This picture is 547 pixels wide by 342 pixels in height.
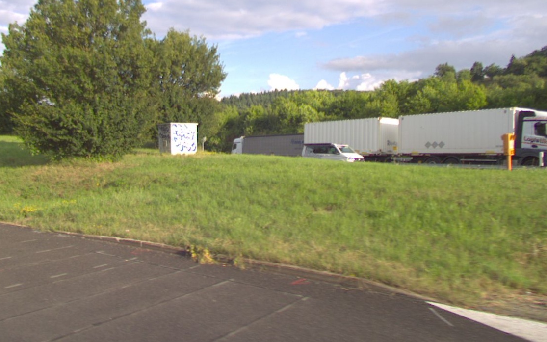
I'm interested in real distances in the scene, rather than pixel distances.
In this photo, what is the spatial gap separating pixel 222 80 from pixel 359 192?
20321 mm

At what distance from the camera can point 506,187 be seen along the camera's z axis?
1106cm

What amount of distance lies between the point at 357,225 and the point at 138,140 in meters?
13.3

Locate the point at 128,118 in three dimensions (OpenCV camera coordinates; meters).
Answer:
(-5.29, -1.84, 17.31)

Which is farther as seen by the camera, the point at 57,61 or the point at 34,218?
the point at 57,61

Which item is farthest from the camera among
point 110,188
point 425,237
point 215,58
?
point 215,58

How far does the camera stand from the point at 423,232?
301 inches

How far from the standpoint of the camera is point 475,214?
28.6 feet

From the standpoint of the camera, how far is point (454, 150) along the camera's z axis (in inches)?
1315

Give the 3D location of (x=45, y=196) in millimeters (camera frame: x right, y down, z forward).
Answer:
(-7503, 839, 15295)

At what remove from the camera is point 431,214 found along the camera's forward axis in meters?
8.65

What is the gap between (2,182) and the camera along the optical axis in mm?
17139

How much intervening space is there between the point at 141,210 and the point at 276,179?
13.5 feet

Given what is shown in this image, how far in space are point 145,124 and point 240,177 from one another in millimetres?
5798

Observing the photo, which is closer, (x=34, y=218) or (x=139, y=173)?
(x=34, y=218)

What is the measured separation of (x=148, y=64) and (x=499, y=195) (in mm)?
12306

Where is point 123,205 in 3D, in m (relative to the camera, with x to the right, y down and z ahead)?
(-3.30, 0.75, 10.42)

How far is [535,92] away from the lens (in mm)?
72922

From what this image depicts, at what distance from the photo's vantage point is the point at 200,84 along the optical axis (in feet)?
94.3

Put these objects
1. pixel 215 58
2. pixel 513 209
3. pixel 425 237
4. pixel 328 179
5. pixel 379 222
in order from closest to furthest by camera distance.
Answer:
pixel 425 237 → pixel 379 222 → pixel 513 209 → pixel 328 179 → pixel 215 58

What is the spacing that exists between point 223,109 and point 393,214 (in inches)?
884

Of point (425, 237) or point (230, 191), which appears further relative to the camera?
point (230, 191)

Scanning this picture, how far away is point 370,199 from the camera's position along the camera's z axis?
9.78 metres
